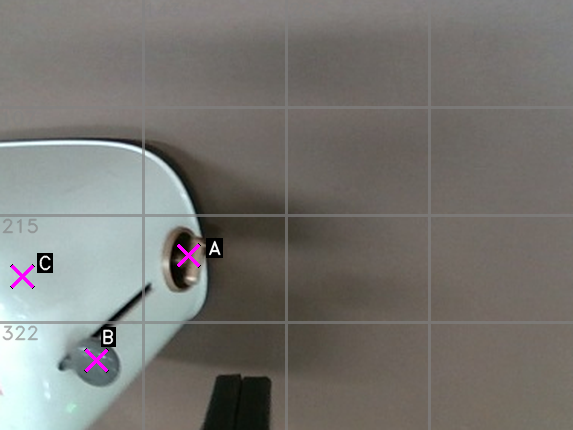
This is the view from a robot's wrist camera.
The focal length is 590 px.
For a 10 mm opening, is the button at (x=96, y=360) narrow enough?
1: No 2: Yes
1
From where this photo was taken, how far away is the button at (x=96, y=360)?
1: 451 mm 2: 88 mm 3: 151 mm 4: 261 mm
4
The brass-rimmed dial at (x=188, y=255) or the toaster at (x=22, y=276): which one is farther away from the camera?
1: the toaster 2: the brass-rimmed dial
2
